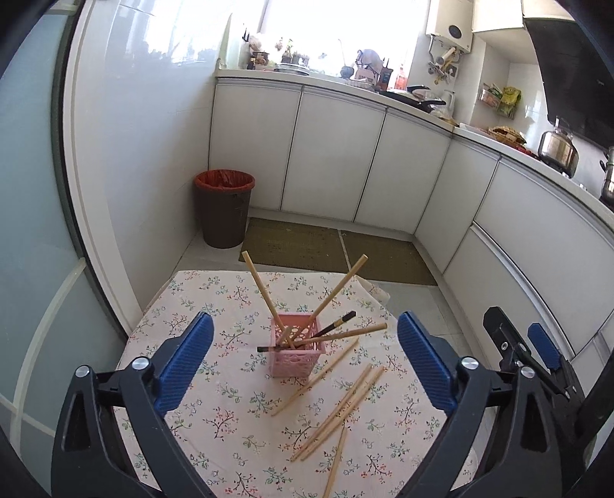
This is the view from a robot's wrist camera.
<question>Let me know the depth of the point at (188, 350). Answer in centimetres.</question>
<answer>The camera is 8.6 centimetres from the point at (188, 350).</answer>
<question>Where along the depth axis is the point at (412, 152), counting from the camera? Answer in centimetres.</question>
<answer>It's roughly 105.5 centimetres from the lens.</answer>
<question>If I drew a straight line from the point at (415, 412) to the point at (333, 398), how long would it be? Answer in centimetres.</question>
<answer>They're about 16.5 centimetres apart.</answer>
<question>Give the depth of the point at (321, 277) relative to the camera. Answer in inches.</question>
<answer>About 22.9 inches.</answer>
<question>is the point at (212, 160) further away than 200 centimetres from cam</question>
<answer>nope</answer>
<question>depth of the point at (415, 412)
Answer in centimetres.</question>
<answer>Its depth is about 33.4 centimetres.</answer>
